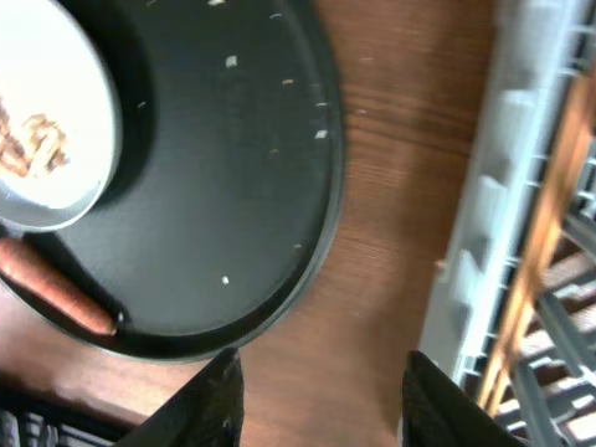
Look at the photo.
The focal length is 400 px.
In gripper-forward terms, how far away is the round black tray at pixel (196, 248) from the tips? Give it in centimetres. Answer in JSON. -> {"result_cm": 21.3}
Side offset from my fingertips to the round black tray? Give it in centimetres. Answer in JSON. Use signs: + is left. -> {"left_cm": 9.7}
